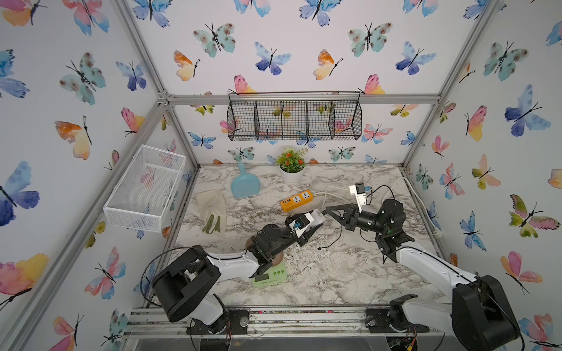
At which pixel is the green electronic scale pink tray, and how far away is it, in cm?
(277, 274), 84.0 cm
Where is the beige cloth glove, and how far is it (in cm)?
(210, 202), 106.4 cm
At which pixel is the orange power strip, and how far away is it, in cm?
(306, 196), 105.8 cm
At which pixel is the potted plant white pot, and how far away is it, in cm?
(291, 179), 110.3 cm
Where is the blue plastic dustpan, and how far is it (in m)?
(244, 185), 1.131 m
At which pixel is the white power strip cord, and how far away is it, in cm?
(439, 234), 97.6 cm
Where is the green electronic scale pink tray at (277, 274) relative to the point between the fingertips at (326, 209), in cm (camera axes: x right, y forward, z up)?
-17.0, 10.4, -25.6
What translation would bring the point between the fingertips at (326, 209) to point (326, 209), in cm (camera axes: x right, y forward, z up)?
0.1, -0.4, 0.0
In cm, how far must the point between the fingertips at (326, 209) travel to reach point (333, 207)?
2.8
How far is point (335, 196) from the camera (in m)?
1.097
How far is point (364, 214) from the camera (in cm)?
68.9
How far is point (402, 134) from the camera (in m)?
1.124
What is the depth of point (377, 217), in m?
0.663
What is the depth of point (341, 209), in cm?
70.9
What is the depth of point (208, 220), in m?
0.970
